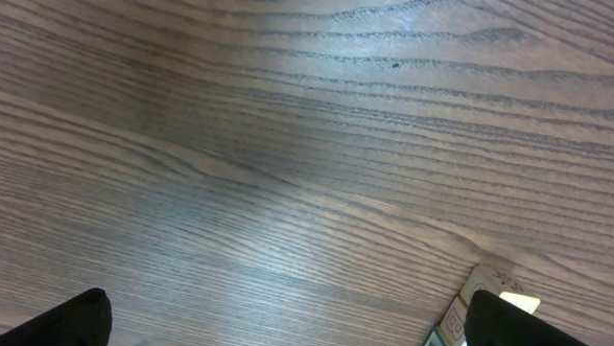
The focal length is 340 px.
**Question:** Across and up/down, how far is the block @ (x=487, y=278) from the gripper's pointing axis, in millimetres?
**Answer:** 142 to the right, 86 down

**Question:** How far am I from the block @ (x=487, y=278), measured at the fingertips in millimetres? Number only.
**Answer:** 200

